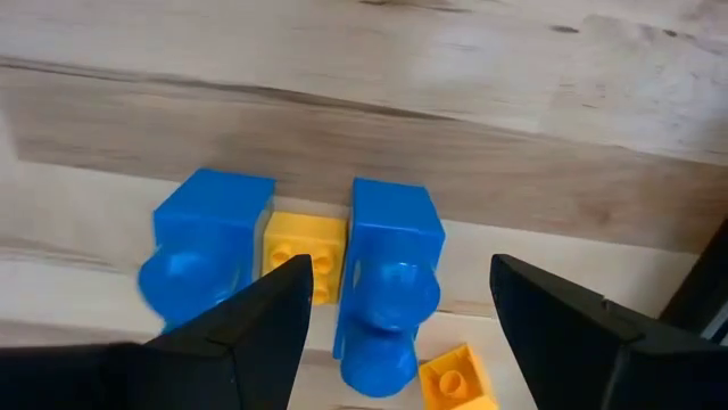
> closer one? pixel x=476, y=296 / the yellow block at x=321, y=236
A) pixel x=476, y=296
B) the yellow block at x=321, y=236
B)
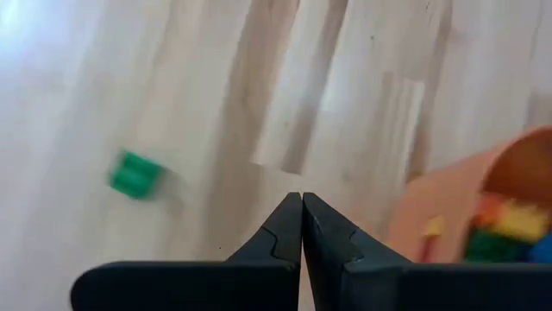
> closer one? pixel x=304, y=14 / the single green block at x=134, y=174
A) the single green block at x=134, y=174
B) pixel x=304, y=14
A)
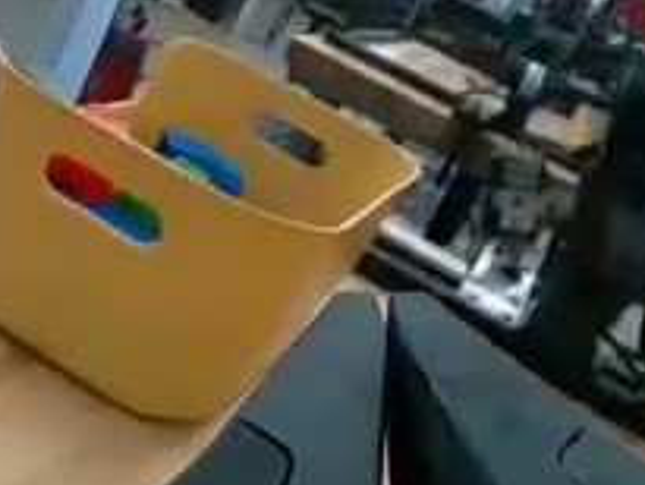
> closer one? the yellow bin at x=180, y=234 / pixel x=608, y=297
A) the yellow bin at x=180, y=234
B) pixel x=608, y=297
A)
